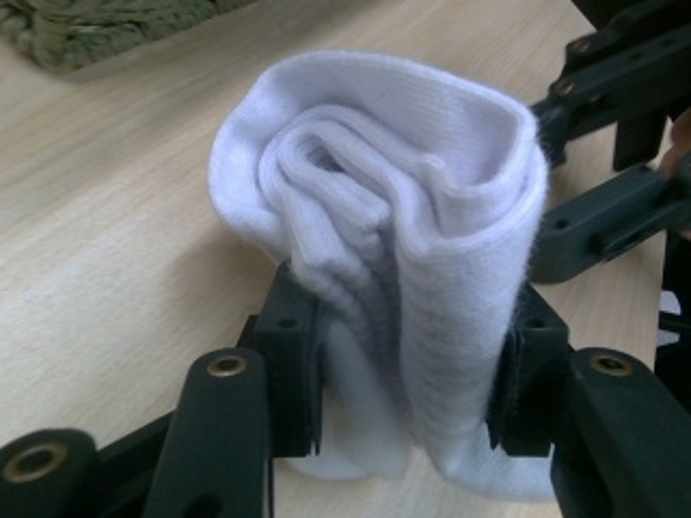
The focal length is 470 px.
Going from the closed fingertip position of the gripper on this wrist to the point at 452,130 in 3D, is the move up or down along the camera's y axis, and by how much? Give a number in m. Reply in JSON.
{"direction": "up", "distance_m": 0.028}

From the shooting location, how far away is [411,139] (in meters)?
0.078

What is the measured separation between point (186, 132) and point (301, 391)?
0.090m

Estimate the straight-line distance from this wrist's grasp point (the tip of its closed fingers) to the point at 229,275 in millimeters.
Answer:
41

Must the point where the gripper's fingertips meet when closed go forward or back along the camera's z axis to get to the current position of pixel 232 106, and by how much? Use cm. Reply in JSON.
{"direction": "forward", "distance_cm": 3.1}

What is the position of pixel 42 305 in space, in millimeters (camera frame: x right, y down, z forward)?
(-63, 10, 97)

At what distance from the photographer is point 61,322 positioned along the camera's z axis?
0.097m

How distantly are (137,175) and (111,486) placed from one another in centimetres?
8.0

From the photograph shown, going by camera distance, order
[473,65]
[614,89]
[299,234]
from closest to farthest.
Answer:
[299,234]
[614,89]
[473,65]

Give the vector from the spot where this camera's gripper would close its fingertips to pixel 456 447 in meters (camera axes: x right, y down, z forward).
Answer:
(0.010, 0.027, -0.029)

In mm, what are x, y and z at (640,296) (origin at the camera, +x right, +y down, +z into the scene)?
(146, 19, 230)

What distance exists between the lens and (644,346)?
21.3 centimetres

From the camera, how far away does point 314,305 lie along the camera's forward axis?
82 mm

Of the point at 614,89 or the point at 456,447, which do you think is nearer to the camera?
the point at 456,447

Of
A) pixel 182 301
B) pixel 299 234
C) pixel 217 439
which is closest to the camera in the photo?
pixel 217 439

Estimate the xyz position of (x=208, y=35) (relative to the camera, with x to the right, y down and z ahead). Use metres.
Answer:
(-0.044, -0.072, 0.151)

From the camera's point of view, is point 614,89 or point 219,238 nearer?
point 219,238

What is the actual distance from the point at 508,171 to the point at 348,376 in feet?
0.155

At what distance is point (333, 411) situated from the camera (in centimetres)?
9.2

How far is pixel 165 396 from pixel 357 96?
0.074 m

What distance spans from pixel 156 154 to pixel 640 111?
15.3cm

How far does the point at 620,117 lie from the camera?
154 mm

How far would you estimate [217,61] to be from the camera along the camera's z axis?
0.487 ft

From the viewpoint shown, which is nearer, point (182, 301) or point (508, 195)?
point (508, 195)

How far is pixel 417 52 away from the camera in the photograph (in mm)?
214

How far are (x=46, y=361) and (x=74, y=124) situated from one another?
5.9 cm

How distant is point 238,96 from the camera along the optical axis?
0.483 ft
